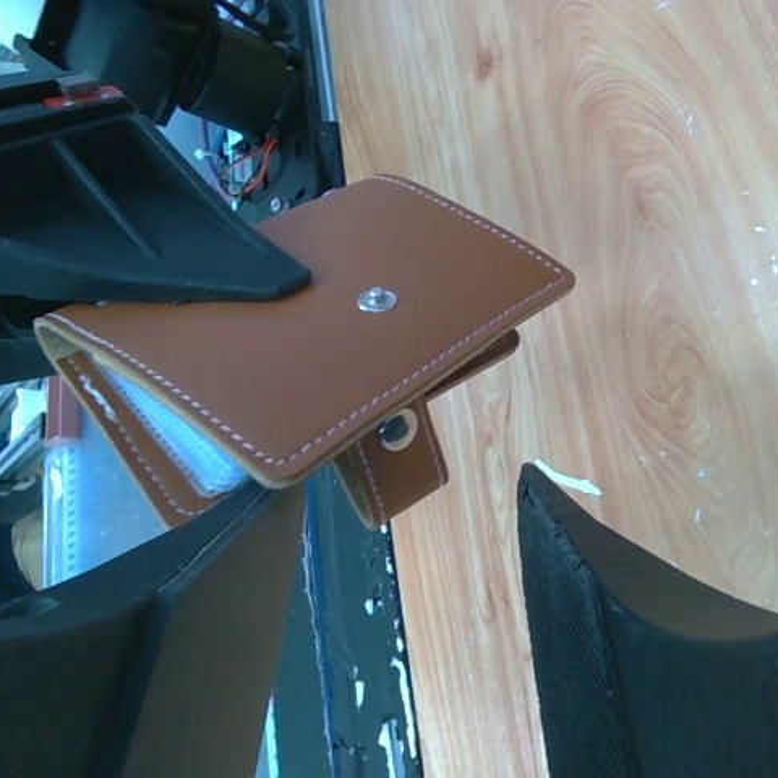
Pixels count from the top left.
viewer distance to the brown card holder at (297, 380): 14.2 centimeters
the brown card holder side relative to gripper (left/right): left
